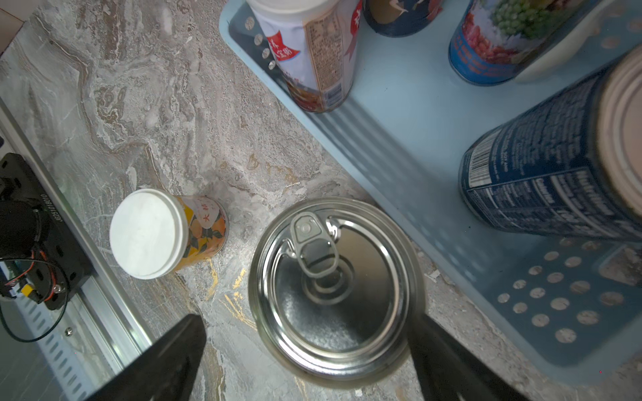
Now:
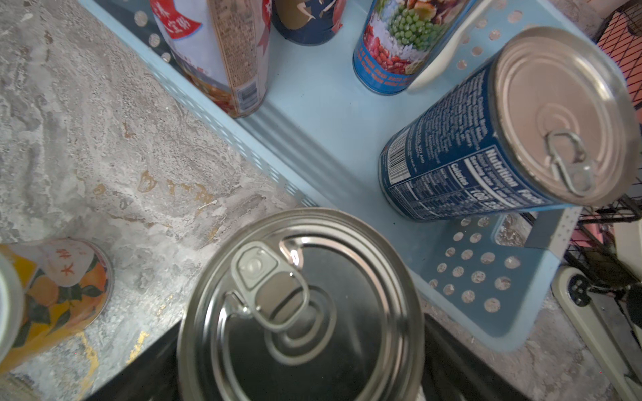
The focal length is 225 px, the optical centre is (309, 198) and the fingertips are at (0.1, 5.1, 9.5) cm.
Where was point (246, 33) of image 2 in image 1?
[335, 48]
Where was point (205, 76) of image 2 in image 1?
[299, 84]
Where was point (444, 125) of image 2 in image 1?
[536, 135]
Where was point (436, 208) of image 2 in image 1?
[519, 221]
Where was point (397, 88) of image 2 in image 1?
[501, 78]
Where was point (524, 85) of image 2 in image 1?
out of view
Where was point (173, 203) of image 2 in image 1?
[268, 180]
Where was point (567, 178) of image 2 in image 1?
out of view
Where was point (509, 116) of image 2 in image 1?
[619, 135]
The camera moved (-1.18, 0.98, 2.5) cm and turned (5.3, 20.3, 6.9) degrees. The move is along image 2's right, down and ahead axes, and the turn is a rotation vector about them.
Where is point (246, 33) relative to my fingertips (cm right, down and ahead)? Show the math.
Match in image 1: (335, 48)
Lens distortion: small
Corrected for the turn = (335, 48) rotated by (-5.3, -20.3, -6.9) degrees = (238, 75)
Shift in y = 75 - 33 = 42 px
Pixels from centre = 75 - 198 = -123 px
Depth = (focal length * move down - pixels from centre * move ahead) / shift = (225 * 0.98 - (-123) * 2.5) / 42 = (220.5 - (-307.5)) / 42 = 528 / 42 = 12.6 cm
Right of the camera: about -3.5 cm
Down from the camera: about -8.6 cm
From the fingertips = (right, down, depth) - fingertips = (-3.5, -8.6, 12.6) - (0.1, 5.1, 9.5) = (-3.6, -13.7, 3.1) cm
Is that point where the fingertips would close? no
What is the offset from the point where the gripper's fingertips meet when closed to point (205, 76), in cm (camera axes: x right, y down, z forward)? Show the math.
Match in image 1: (299, 84)
Lens distortion: small
Corrected for the turn = (299, 84) rotated by (-5.3, -20.3, -6.9) degrees = (203, 107)
Shift in y = 107 - 76 = 31 px
Pixels from centre = 107 - 198 = -91 px
Depth = (focal length * move down - pixels from centre * move ahead) / shift = (225 * 0.98 - (-91) * 2.5) / 31 = (220.5 - (-227.5)) / 31 = 448 / 31 = 14.5 cm
Right of the camera: about -6.7 cm
Down from the camera: about -7.3 cm
From the fingertips = (right, down, depth) - fingertips = (-6.7, -7.3, 14.5) - (0.1, 5.1, 9.5) = (-6.8, -12.4, 5.0) cm
Is that point where the fingertips would close? no
